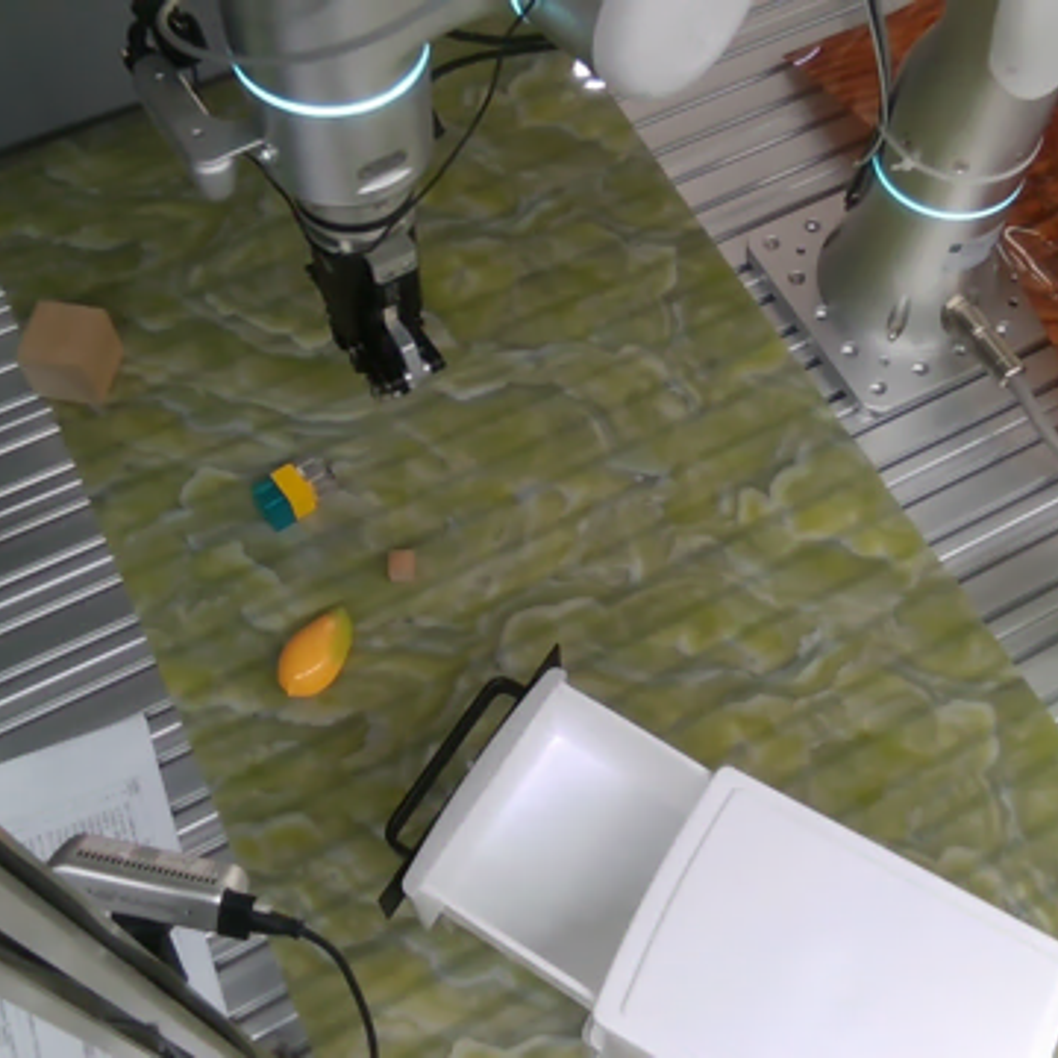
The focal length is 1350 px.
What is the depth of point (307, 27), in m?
0.627
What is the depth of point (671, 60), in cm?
64.1
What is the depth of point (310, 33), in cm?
63.0
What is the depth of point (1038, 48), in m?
0.921
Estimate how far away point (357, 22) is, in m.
0.632
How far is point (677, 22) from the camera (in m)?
0.623
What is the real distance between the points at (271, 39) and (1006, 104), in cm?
56.3
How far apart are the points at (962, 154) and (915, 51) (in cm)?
8.3
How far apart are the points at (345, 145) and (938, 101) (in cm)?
49.4
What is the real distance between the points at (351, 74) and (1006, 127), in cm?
54.3
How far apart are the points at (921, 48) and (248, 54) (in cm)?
54.1
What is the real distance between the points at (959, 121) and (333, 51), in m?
0.532
